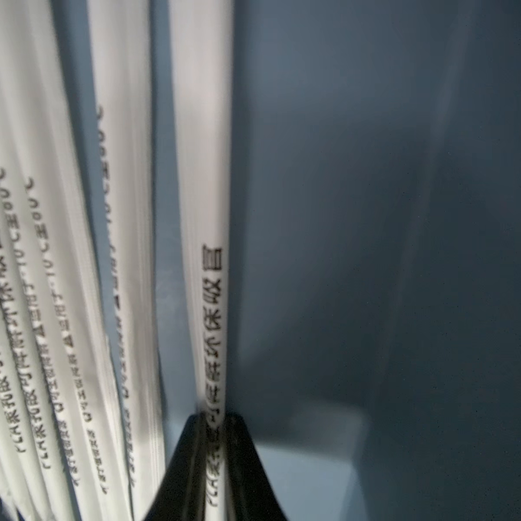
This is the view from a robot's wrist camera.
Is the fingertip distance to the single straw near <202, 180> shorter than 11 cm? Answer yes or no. Yes
